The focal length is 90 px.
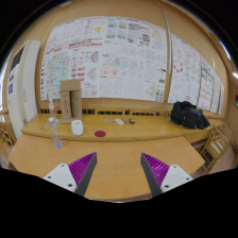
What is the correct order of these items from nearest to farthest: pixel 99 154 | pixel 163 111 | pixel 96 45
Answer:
pixel 99 154
pixel 96 45
pixel 163 111

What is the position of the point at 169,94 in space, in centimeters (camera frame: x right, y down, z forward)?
(69.6, -32.6, 112.2)

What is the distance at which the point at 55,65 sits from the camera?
30.38 inches

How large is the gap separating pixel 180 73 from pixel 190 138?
3.007 feet

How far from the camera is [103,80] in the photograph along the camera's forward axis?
955 mm

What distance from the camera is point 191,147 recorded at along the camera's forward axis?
26.27 inches

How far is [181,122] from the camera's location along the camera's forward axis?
3.114 feet

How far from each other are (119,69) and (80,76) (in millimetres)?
447

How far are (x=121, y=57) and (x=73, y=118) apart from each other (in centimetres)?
84.1

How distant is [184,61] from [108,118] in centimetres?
142.1

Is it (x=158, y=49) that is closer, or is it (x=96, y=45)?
(x=96, y=45)

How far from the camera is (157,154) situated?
610mm

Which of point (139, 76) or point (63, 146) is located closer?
point (63, 146)

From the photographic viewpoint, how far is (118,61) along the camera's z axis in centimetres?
88.7

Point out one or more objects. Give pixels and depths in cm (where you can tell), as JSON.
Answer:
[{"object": "wooden chair", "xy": [216, 149]}, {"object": "clear plastic water bottle", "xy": [55, 130]}, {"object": "small white cup", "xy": [76, 128], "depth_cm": 62.0}, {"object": "brown cardboard box", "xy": [71, 99], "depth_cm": 84.7}, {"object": "small red disc", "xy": [100, 134], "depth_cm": 71.5}, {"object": "wooden table", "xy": [117, 160], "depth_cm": 55.3}]

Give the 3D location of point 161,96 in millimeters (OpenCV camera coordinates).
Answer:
(557, -300, 1126)

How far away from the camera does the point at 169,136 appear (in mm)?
801

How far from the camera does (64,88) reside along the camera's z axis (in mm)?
740
